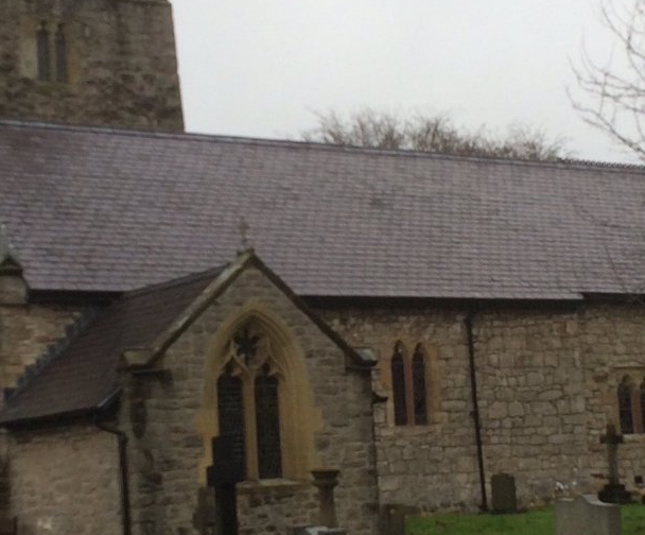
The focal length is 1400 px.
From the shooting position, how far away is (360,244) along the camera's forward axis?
28133mm

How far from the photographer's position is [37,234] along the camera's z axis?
81.7 feet

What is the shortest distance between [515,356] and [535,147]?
3382 centimetres

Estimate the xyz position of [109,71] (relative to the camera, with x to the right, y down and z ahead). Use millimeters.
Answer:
(-5710, -5251, 37109)

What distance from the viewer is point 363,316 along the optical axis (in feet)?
87.3

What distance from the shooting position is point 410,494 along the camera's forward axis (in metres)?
26.3

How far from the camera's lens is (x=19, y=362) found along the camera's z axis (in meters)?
23.3

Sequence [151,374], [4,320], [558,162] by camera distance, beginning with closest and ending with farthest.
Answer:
[151,374]
[4,320]
[558,162]

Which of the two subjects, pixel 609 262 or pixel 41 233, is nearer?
pixel 41 233

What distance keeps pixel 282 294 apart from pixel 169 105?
692 inches

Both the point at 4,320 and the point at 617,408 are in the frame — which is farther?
the point at 617,408

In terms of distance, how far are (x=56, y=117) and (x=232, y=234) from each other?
412 inches

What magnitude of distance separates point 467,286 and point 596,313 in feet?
10.9

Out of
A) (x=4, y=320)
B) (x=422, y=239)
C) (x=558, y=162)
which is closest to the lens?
(x=4, y=320)

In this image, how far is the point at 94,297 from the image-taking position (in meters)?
24.2

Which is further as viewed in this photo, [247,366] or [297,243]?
[297,243]

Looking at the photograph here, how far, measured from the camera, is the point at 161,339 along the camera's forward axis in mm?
19997

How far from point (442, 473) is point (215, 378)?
25.2 feet

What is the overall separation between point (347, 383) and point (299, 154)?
1029cm

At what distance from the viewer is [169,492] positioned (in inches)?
775

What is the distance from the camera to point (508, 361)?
2807 centimetres

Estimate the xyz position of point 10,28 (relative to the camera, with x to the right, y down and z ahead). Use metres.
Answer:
(-8.09, -6.19, 35.64)

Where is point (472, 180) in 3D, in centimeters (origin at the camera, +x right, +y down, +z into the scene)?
(351, -203, 3273)
